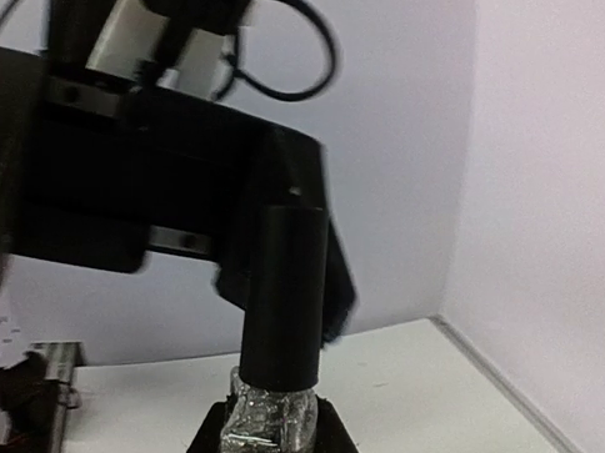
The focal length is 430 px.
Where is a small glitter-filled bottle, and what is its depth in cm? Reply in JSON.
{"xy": [270, 429], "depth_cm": 7.1}
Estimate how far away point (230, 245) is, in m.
0.162
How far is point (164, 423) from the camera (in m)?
0.575
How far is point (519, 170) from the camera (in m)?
0.612
